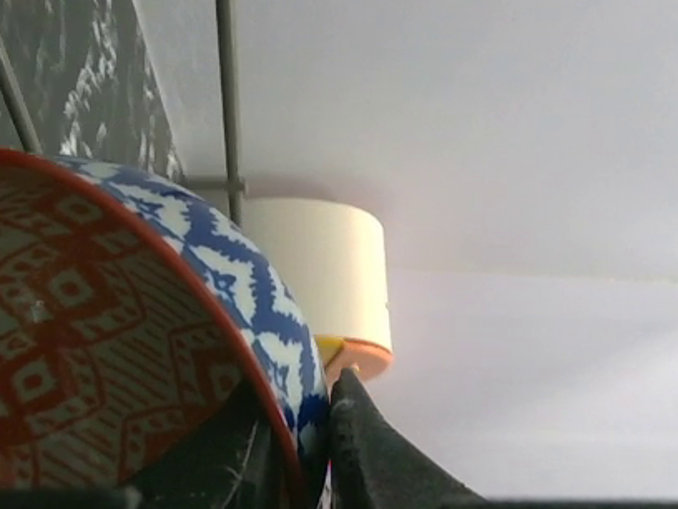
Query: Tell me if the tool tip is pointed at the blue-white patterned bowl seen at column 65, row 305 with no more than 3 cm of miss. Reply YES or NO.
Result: NO
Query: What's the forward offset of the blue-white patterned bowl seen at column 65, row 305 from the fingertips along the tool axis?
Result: Approx. 0.018 m
